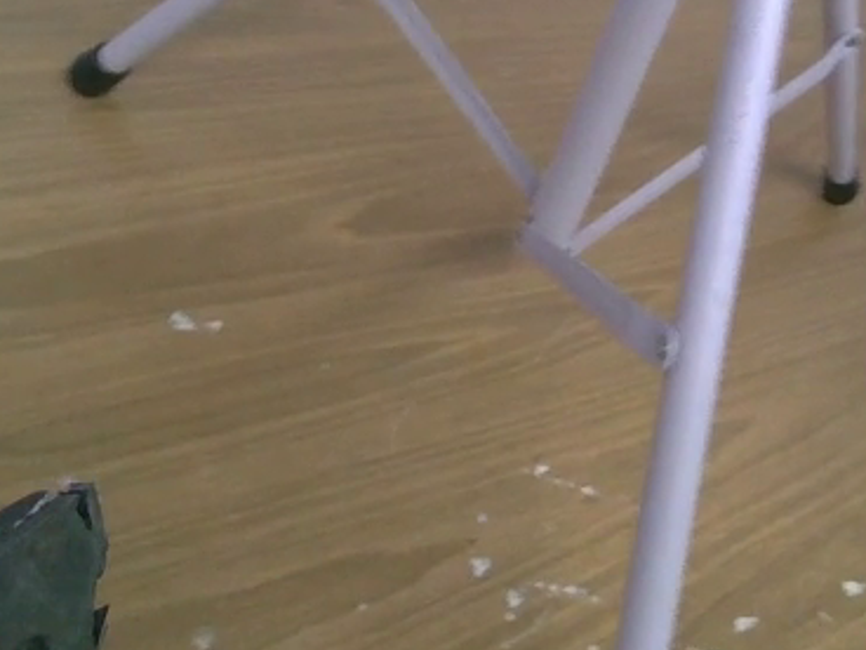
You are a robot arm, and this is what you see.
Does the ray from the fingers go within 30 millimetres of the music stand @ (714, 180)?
no

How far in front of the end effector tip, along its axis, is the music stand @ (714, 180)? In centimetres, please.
12.5

